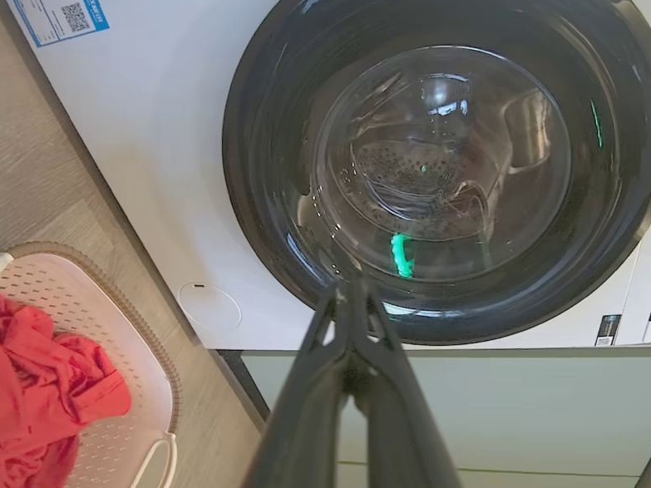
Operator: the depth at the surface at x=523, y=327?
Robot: ~510 mm
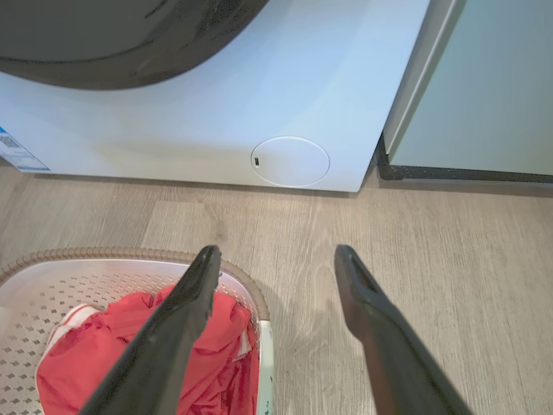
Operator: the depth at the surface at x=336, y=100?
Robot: ~298 mm
